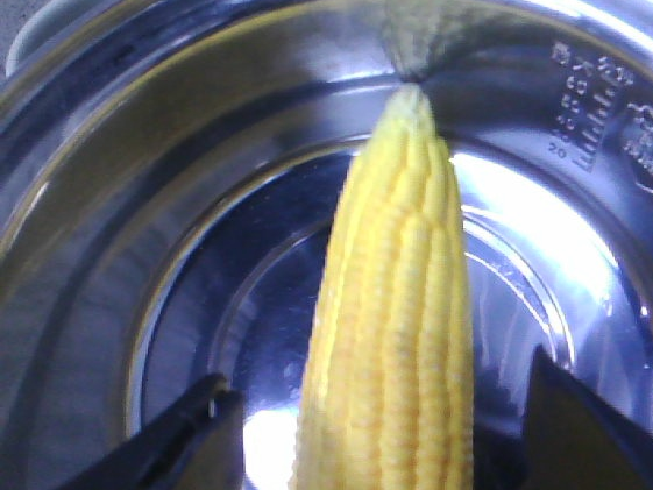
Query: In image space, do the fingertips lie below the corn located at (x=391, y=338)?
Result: yes
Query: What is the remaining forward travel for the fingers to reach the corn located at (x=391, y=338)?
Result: around 0.5 inches
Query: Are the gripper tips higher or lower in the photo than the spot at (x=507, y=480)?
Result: higher
